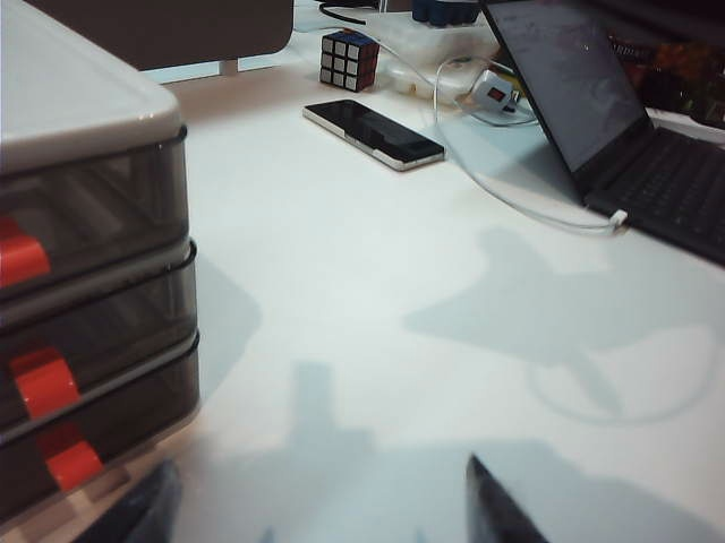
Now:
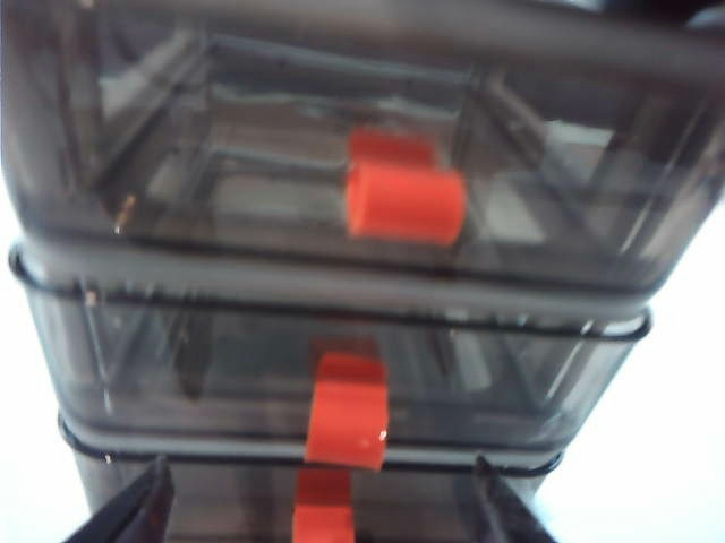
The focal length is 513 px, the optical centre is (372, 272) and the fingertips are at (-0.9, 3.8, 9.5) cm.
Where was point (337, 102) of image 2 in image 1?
out of view
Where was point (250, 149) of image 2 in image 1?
out of view
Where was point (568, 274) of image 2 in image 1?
[141, 245]
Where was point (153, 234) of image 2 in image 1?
out of view
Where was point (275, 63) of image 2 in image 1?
out of view
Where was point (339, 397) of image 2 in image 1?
[33, 380]
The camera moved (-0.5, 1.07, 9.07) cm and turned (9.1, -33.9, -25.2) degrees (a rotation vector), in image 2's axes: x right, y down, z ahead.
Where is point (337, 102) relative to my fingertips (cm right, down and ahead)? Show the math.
In image 1: out of view, so can't triangulate
Estimated depth: about 8.3 cm
Right of the camera = (x - centre x) * depth / focal length = (337 - 372) * 8.3 / 513 = -0.6 cm
Down from the camera = (y - centre y) * depth / focal length = (102 - 272) * 8.3 / 513 = -2.8 cm
From the fingertips = (right, down, depth) - fingertips = (-0.6, -2.8, 8.3) - (-0.9, 3.8, 9.5) = (0.3, -6.6, -1.2) cm
Would closing now pinch that exact spot? no
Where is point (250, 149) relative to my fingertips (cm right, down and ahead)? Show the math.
In image 1: out of view, so can't triangulate
Estimated depth: about 8.6 cm
Right of the camera = (x - centre x) * depth / focal length = (250 - 372) * 8.6 / 513 = -2.0 cm
Down from the camera = (y - centre y) * depth / focal length = (149 - 272) * 8.6 / 513 = -2.1 cm
From the fingertips = (right, down, depth) - fingertips = (-2.0, -2.1, 8.6) - (-0.9, 3.8, 9.5) = (-1.1, -5.9, -0.9) cm
Would closing now pinch that exact spot? no
